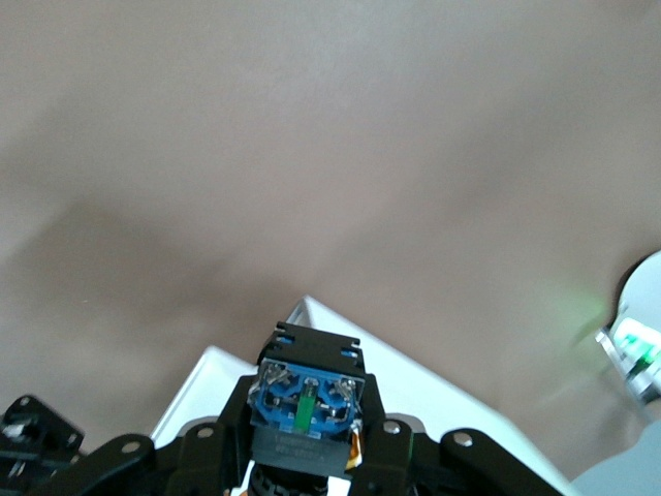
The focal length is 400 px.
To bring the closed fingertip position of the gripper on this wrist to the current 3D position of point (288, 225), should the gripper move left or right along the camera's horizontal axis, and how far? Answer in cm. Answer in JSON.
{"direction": "left", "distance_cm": 4.2}

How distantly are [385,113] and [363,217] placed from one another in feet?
0.412

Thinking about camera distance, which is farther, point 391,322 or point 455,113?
point 391,322

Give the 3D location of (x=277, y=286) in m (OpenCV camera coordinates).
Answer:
(-0.069, 0.046, 0.495)

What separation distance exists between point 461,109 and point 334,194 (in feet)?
0.606

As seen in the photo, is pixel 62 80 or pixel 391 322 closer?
pixel 62 80

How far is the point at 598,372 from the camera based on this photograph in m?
0.601

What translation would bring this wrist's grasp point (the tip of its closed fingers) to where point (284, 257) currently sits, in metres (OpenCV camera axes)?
(-0.048, -0.050, 0.325)

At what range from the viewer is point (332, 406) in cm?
12.7

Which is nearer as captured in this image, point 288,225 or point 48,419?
point 48,419

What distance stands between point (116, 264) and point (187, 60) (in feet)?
0.794

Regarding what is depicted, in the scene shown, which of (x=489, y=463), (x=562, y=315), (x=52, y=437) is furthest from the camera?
(x=562, y=315)

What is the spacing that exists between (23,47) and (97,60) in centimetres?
6.9

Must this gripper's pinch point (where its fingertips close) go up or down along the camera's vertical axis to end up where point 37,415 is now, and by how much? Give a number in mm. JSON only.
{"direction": "down", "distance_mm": 59}

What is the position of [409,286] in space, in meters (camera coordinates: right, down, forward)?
(0.100, 0.048, 0.522)

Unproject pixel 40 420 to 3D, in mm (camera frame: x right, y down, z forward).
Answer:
(-210, 123, 285)

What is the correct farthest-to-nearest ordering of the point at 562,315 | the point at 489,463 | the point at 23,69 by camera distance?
the point at 562,315 → the point at 23,69 → the point at 489,463

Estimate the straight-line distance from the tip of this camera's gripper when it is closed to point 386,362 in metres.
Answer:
0.366

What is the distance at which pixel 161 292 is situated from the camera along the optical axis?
47.6 centimetres

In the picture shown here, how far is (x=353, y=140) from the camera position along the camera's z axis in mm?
469

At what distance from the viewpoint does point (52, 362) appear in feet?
1.553

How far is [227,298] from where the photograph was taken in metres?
0.490

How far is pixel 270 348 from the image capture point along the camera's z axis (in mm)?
136

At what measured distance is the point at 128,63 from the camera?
0.418m

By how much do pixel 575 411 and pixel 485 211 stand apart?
0.363 m

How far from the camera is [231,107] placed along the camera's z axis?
0.442m

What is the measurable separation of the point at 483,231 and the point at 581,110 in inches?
7.70
